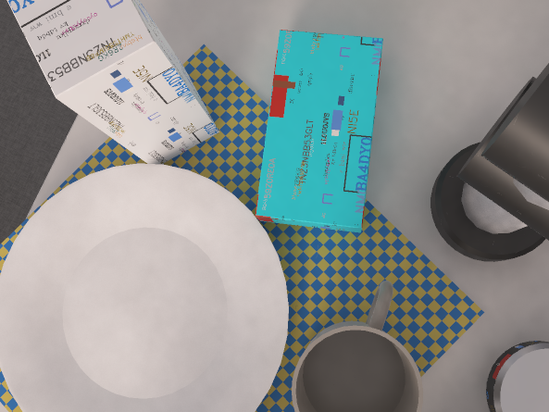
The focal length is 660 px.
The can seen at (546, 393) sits 50.7 cm from the camera.
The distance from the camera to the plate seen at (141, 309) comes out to 57.5 cm.
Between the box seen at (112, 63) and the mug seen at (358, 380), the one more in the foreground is the box.
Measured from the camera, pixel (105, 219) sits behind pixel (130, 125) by 10.6 cm.
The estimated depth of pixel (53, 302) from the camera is 58.1 cm.
